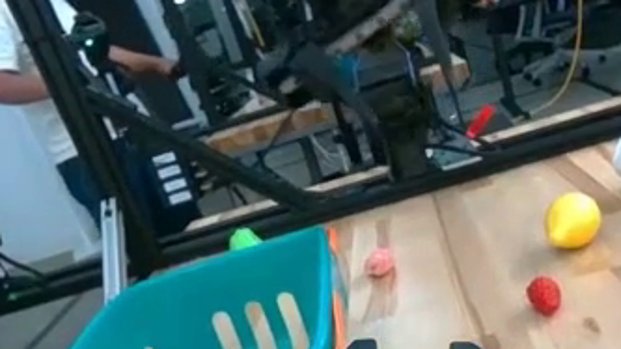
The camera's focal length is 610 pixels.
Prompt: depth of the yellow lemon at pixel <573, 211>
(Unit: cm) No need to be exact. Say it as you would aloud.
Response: fifty centimetres

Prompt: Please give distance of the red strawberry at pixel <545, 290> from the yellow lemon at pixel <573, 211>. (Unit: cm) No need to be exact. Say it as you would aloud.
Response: ten centimetres

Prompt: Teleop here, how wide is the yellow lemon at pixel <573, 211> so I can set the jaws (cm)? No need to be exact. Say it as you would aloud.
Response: four centimetres

